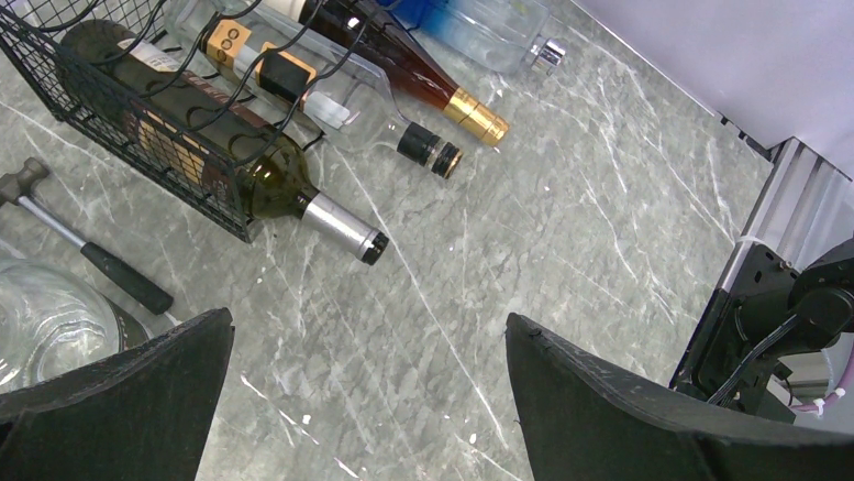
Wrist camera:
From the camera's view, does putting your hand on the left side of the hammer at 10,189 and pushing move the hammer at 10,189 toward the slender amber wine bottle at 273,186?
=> Yes
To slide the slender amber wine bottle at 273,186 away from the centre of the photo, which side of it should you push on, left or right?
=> Right
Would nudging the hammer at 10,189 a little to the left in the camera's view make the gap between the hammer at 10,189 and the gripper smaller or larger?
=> Larger
